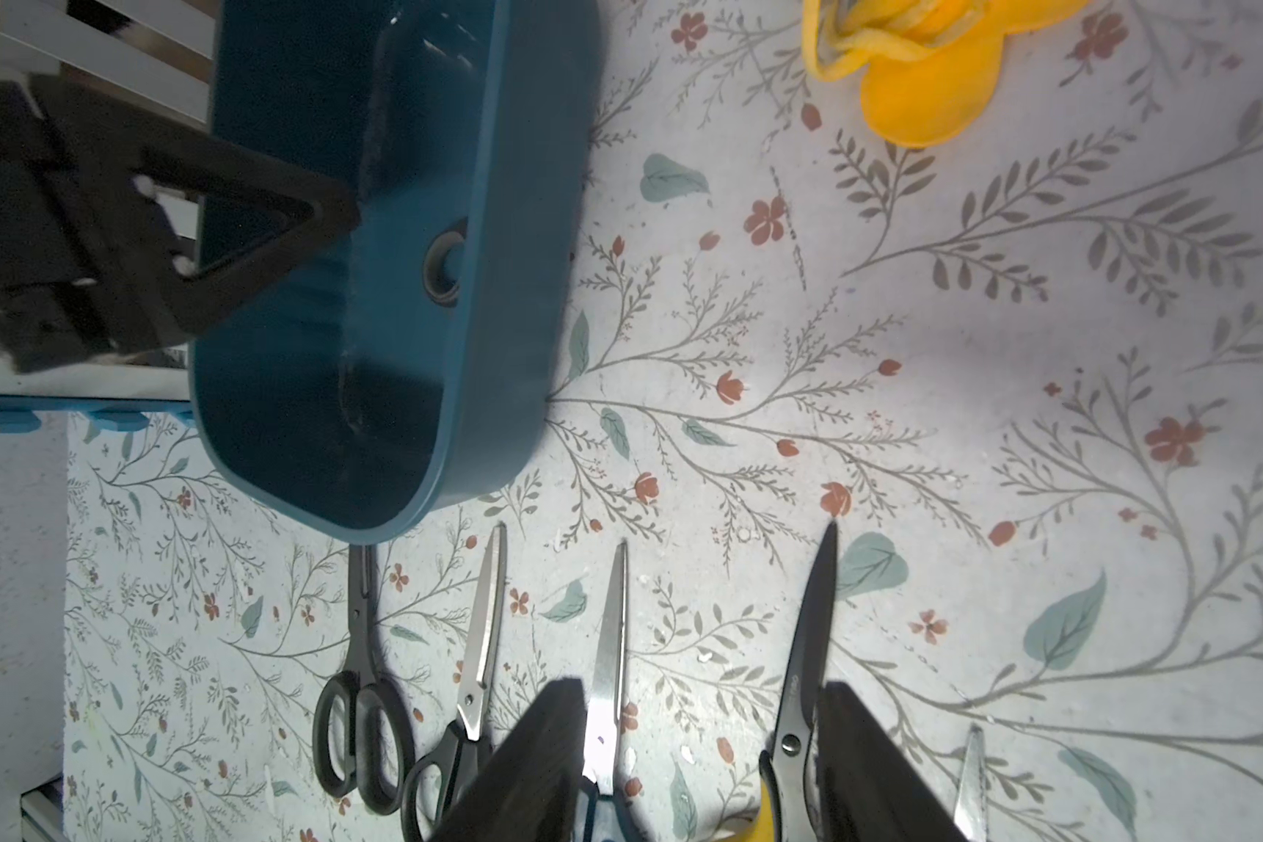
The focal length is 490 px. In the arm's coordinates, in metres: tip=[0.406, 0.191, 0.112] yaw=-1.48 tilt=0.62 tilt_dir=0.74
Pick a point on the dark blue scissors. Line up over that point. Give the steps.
Dark blue scissors: at (605, 830)
Going straight down, the gripper lands at: (800, 582)
Error right in the picture ≈ -0.082 m
Error up in the picture ≈ -0.106 m
Picture right, in the arm's axes = (cos(yaw), sin(yaw)) = (cos(-1.48), sin(-1.48)) = (0.091, -0.996)
Picture up, in the arm's axes = (-sin(yaw), cos(yaw)) = (0.996, 0.091)
Move = error right * picture right + error up * picture up = -0.082 * (0.091, -0.996) + (-0.106) * (0.996, 0.091) = (-0.113, 0.072) m
Goal = tip + move = (0.406, 0.191) + (-0.113, 0.072) = (0.293, 0.263) m
Distance to move = sqrt((-0.113)^2 + 0.072^2) = 0.134 m
Lined up before the move (within 0.02 m)? 0.134 >= 0.02, so no
